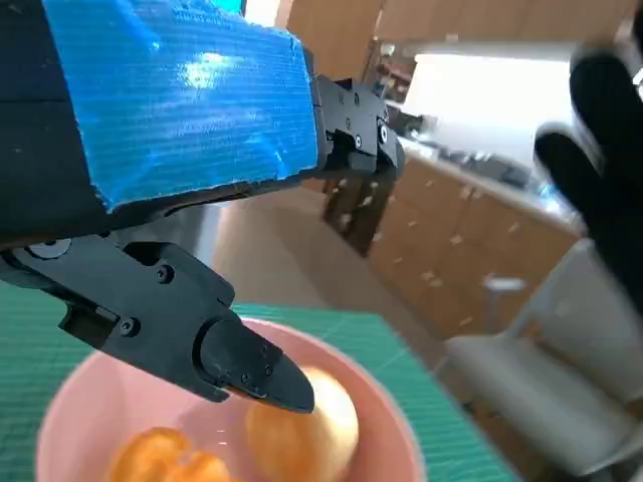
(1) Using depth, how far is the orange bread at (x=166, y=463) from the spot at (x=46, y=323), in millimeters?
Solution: 237 millimeters
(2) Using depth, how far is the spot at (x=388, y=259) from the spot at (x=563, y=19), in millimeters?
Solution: 1504 millimeters
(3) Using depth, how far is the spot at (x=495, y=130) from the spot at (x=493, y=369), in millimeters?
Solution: 1466 millimeters
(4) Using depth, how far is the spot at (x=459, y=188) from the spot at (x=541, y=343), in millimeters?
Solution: 889 millimeters
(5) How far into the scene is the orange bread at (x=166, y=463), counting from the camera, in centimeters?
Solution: 20.5 centimeters
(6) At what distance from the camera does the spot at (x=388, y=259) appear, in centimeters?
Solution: 253.1 centimeters
